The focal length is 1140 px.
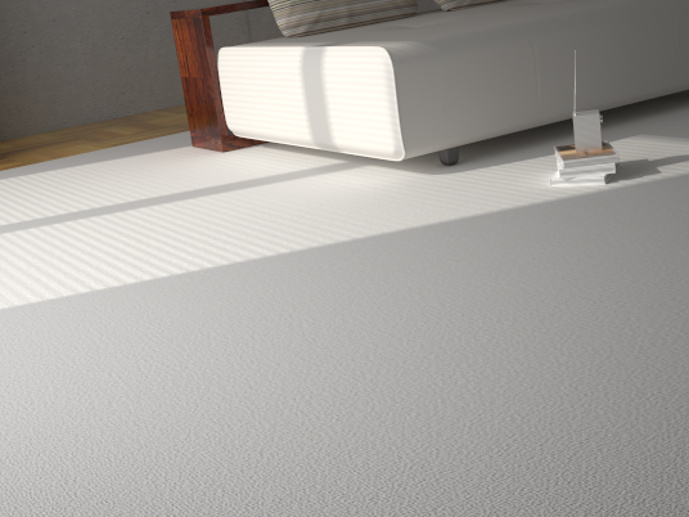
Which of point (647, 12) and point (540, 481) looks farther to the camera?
point (647, 12)

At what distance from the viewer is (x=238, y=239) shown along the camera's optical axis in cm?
383

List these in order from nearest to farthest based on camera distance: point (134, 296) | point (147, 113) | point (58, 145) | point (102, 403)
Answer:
point (102, 403)
point (134, 296)
point (58, 145)
point (147, 113)

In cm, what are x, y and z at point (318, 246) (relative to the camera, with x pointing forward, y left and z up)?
(360, 8, 4)

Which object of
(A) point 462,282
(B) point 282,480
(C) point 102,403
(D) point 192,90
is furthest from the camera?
(D) point 192,90

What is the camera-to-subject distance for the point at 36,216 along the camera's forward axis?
4.72m

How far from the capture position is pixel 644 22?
15.9ft

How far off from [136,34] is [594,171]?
473cm

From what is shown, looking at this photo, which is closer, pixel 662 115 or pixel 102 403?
pixel 102 403

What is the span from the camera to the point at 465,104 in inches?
176

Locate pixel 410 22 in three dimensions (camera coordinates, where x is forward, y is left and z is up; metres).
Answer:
(5.44, -0.31, 1.13)

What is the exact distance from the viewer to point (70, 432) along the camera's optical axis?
7.73ft

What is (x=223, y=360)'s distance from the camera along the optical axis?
8.75ft

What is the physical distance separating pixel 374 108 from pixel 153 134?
8.78 feet

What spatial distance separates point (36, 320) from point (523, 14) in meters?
2.63

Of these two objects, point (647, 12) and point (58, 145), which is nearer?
point (647, 12)

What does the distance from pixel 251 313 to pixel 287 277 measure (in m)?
0.32

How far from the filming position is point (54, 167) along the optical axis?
599cm

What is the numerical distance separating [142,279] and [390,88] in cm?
133

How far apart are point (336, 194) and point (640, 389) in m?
2.27

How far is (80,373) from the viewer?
2.71 metres

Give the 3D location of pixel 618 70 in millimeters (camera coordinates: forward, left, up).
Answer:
(4824, -1152, 793)

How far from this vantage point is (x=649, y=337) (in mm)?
2457
